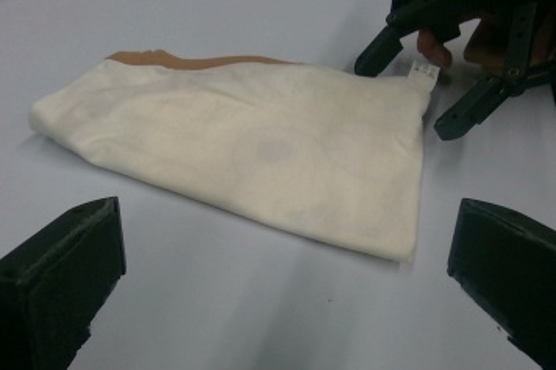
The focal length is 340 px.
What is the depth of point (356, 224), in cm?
18.2
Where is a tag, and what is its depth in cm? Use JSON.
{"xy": [425, 72], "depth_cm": 23.7}
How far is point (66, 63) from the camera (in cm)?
26.8
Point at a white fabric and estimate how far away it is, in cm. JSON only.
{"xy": [285, 142], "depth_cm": 22.0}
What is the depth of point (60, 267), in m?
0.061
